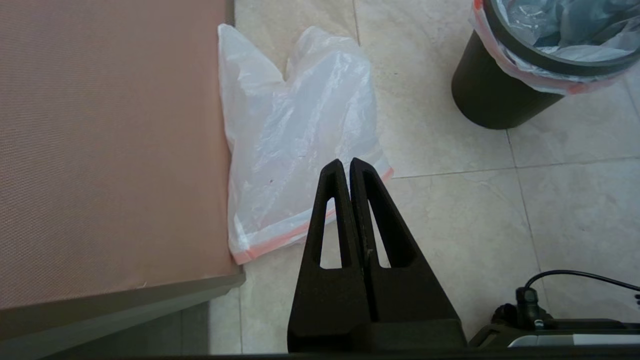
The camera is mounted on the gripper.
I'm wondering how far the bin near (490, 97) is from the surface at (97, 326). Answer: 70.8cm
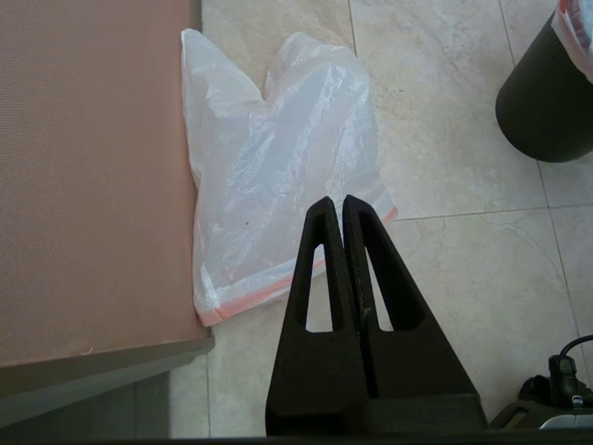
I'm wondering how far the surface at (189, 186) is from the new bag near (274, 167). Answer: 13.1cm
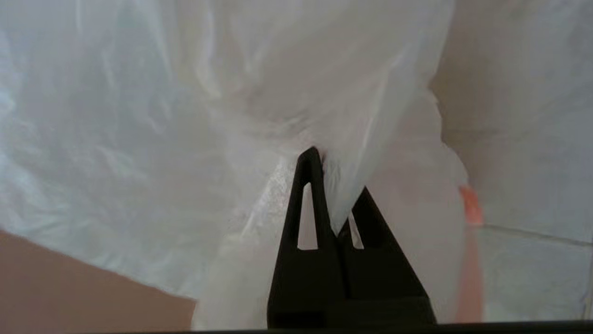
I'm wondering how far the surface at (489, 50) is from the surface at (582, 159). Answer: 7.5cm
